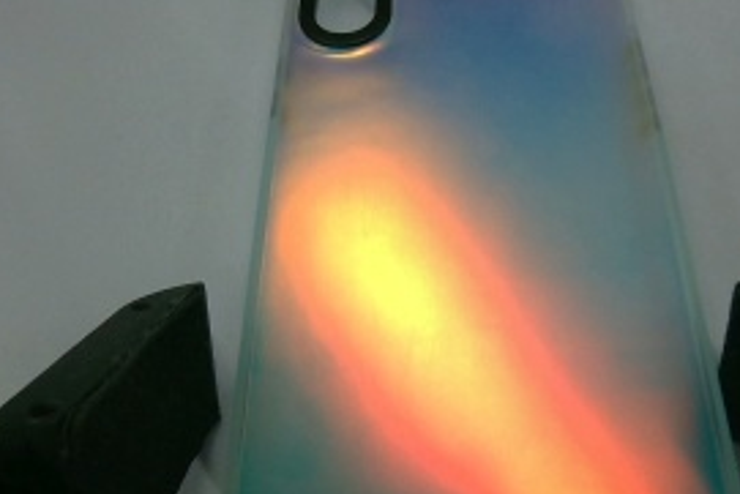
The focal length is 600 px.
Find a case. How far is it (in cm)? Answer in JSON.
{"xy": [471, 304], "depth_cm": 9.2}
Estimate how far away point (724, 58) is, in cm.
13.1
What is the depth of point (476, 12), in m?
0.120
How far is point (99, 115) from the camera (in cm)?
12.5
